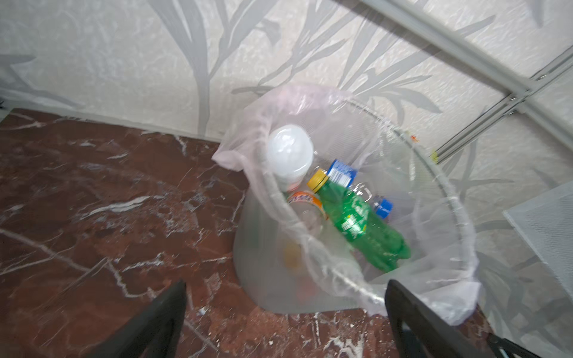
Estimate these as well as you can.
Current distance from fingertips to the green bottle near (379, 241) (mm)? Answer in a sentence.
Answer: Measured at the fingertips, my distance to the green bottle is 212 mm.
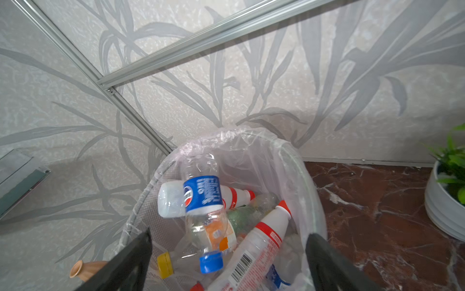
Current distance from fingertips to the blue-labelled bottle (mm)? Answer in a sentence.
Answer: Measured at the fingertips, my distance to the blue-labelled bottle is 162 mm.
